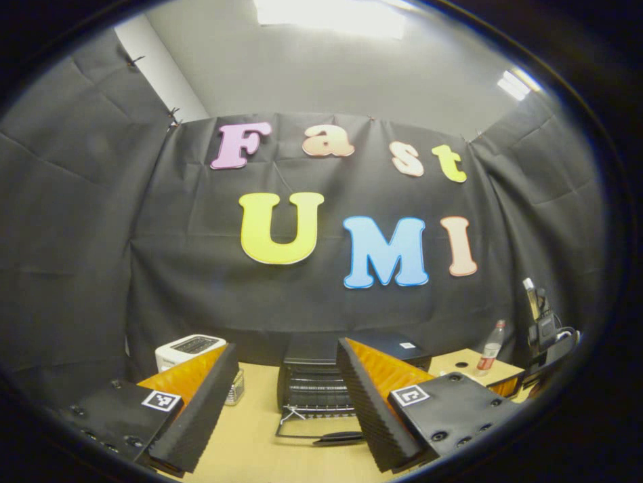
[request] How far is the surface at (354, 233) from where the picture was taken, in inches?
[reply] ~34.7 inches
[request] depth of the surface at (225, 271)
Answer in inches.
[reply] ~30.0 inches
[request] From where this photo was taken, how far away is the surface at (370, 359), in inches?
[reply] ~4.4 inches
[request] how far the surface at (404, 181) from the surface at (325, 257)
Answer in inches.
[reply] ~24.2 inches
[request] Estimate how far from the lens the surface at (325, 257) is. Answer in inches.
[reply] ~33.0 inches
[request] how far is the surface at (374, 320) from the surface at (370, 359) in real life
Answer in inches.
[reply] ~29.2 inches
[request] Tell me how far into the scene the surface at (424, 251) sits, measured from the camera. Answer in inches.
[reply] ~35.3 inches
